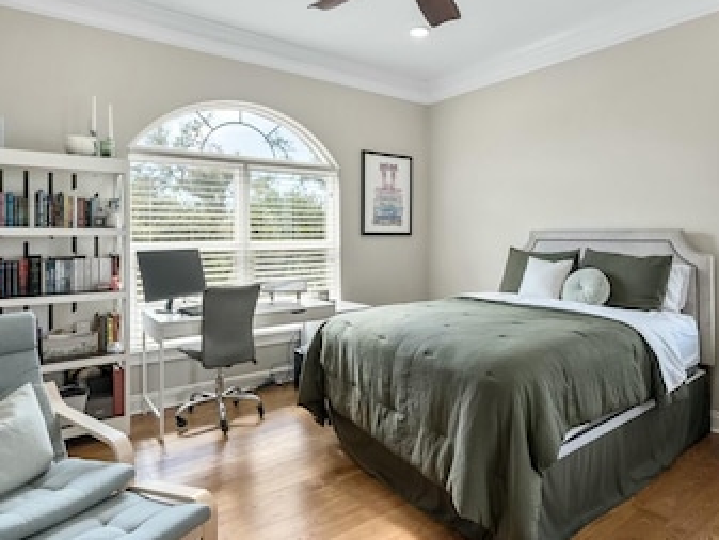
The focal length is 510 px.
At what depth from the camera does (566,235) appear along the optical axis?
385cm

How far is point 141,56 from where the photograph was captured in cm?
375

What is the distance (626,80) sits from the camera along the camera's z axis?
11.4 ft

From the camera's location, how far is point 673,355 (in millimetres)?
2603

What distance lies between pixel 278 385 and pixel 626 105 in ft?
11.5

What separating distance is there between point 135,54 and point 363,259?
8.10 ft

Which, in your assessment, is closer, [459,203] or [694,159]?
[694,159]

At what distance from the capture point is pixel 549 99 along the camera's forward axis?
403cm

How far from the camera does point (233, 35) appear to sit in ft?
13.1

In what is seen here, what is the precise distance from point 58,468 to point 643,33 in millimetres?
4096

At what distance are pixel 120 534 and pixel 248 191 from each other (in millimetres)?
3018

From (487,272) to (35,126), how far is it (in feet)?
11.8

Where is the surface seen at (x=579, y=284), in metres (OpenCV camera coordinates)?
(1.44, 0.09, 3.20)

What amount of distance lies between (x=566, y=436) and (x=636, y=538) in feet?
1.76

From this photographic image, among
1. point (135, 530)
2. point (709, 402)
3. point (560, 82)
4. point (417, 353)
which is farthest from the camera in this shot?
point (560, 82)

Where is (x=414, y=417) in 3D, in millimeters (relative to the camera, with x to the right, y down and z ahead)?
(262, 641, 2284)

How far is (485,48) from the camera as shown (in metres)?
4.13

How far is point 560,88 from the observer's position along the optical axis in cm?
394

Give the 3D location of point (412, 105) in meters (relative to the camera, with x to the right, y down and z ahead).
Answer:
(0.58, -1.71, 5.18)

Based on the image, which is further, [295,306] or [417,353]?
[295,306]

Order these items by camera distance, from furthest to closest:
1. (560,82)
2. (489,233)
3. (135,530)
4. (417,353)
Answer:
(489,233)
(560,82)
(417,353)
(135,530)

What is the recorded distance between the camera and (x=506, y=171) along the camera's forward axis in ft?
14.6

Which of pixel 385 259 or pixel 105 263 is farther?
pixel 385 259
